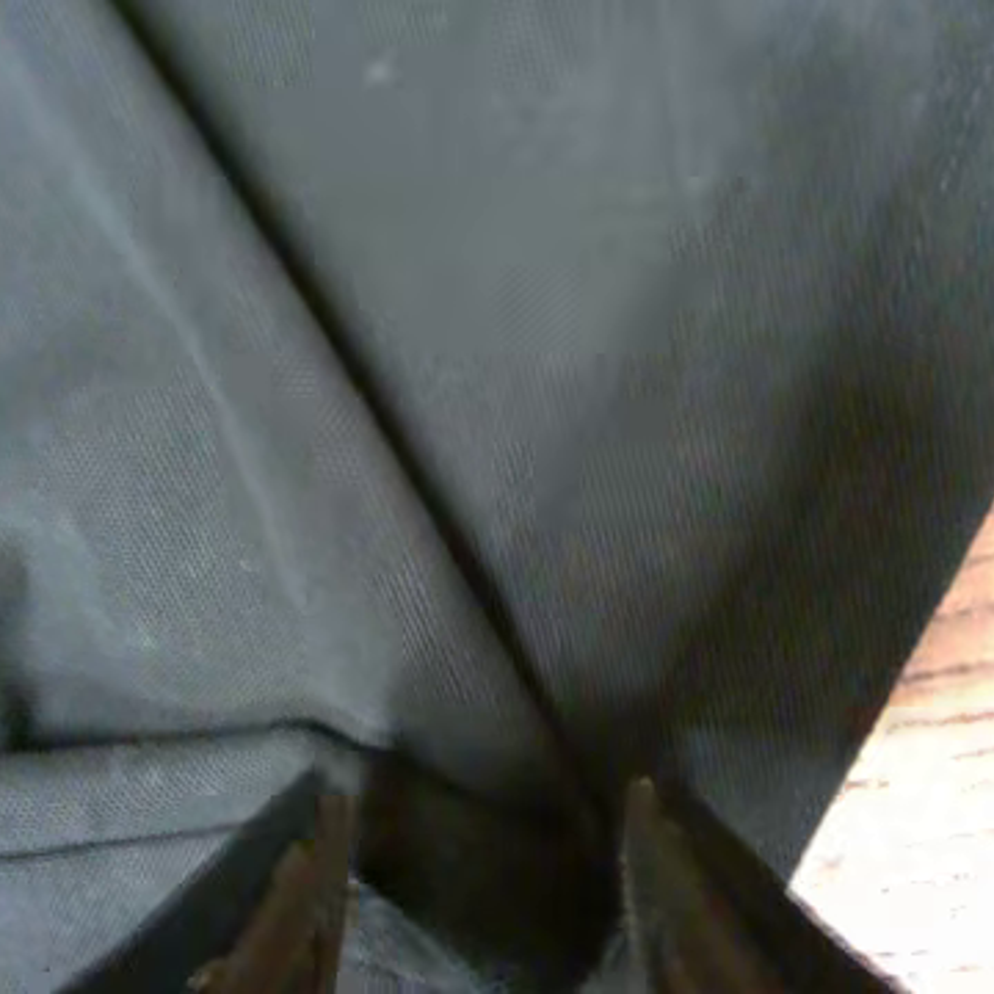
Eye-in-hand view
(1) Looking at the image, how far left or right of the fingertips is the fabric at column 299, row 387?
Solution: 2.3 cm left
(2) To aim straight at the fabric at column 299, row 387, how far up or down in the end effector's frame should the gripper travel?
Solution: 3.7 cm up
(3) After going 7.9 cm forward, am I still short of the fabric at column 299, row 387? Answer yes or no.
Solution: No
